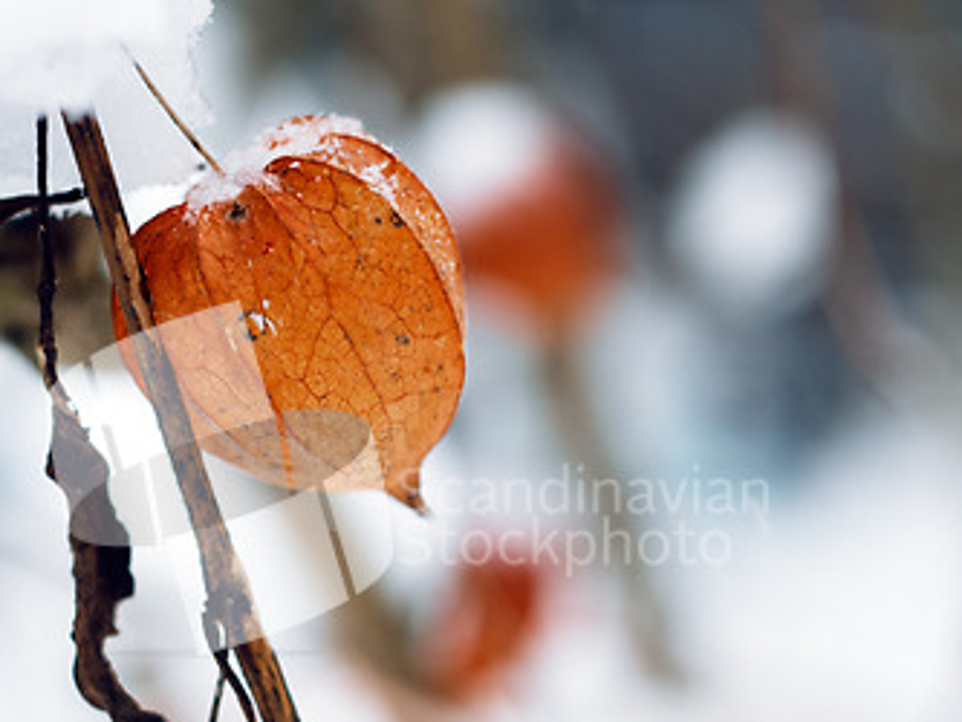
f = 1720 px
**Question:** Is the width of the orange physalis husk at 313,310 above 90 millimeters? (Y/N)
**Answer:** N

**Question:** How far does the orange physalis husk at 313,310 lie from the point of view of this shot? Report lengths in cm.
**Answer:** 22.6 centimeters

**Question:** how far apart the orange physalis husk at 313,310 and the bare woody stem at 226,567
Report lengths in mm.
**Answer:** 40 millimeters

